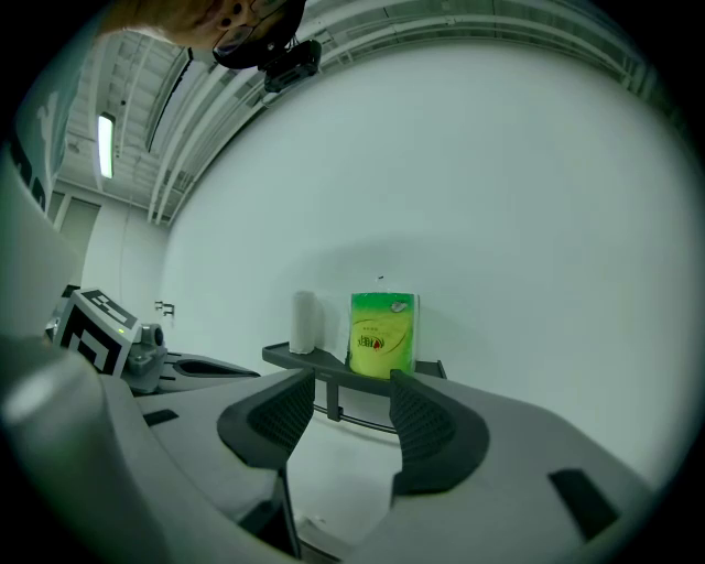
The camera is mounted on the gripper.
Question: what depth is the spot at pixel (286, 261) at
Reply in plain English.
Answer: Close to 37.7cm.

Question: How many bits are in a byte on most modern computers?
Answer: Eight

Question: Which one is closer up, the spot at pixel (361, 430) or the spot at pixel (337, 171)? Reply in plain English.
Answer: Pretty sure it's the spot at pixel (361, 430).

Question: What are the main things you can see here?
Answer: Gripper jaws, a dark shelf, a green and yellow package, a white cylinder, a second gripper with a marker, a ceiling light

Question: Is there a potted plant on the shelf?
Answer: No

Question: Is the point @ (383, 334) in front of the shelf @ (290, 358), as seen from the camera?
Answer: Yep.

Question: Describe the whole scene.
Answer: A gripper with dark ridged pads points toward a white wall with a small dark shelf holding a green and yellow package and a white cylinder. A bar sits below the shelf, and another gripper with a black and white marker is on the left. Part of a person shows at the top left, beneath a white ceiling with beams and a bright light.

